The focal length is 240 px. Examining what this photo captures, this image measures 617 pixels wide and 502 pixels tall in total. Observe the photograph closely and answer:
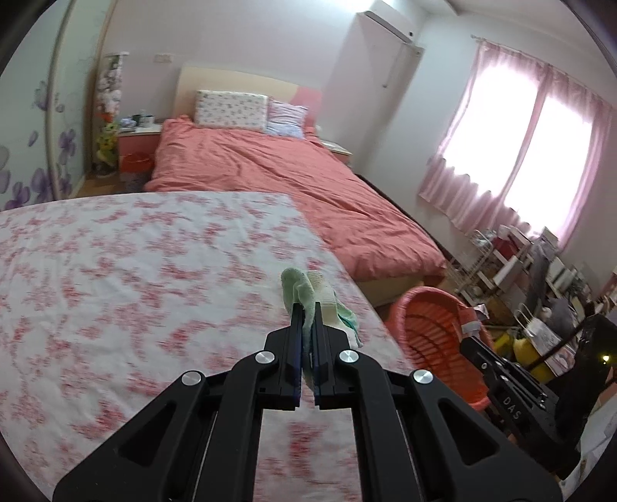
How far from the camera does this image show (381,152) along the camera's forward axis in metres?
3.040

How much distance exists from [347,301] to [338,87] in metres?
2.836

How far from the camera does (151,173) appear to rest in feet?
5.262

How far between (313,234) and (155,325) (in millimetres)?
322

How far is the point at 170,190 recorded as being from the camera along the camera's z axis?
0.901 m

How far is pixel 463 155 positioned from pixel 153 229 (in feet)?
9.134

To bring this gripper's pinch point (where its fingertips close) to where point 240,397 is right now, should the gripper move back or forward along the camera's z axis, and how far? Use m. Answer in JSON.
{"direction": "back", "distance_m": 0.072}

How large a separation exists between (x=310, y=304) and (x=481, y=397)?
0.440 m

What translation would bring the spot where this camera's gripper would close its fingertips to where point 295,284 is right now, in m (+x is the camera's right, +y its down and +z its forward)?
(-0.007, -0.017, 0.003)

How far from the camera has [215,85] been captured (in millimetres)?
1677

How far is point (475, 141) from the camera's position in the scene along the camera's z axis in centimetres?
187.8

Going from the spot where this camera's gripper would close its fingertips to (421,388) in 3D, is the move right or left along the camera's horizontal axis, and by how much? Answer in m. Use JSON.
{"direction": "right", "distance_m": 0.037}

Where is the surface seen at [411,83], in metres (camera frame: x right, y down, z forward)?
(1.414, -2.279, 2.410)

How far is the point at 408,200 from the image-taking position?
9.115 ft

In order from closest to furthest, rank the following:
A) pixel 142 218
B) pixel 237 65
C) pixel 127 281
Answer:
1. pixel 127 281
2. pixel 142 218
3. pixel 237 65

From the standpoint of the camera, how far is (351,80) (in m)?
2.306

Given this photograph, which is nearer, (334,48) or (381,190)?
(334,48)

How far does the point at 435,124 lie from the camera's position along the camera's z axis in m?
2.279

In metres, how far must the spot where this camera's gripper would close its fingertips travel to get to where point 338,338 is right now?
0.039

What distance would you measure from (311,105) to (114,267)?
8.582 feet

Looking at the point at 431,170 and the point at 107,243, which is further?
the point at 431,170

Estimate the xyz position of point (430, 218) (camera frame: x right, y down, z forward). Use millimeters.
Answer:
(1455, -399, 2545)

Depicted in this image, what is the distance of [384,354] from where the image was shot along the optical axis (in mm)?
287

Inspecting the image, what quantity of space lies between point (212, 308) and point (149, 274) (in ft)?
0.329

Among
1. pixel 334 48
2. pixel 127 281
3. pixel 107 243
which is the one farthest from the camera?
pixel 334 48

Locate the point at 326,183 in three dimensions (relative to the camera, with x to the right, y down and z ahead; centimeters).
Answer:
(11.8, -43.9, 147.7)
